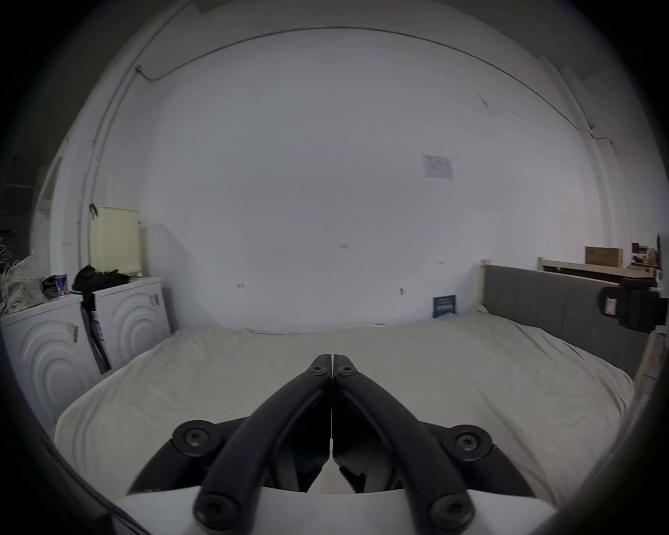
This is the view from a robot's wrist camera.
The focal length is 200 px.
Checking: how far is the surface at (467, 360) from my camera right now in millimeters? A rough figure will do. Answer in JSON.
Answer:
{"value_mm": 597}
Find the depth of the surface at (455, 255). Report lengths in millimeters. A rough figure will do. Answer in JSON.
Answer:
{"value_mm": 1153}
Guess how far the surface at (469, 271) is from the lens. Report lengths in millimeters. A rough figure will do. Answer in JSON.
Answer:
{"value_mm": 1163}
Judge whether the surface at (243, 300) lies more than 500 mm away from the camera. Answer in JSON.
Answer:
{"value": true}
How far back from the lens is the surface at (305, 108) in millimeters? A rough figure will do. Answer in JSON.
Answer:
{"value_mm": 1042}
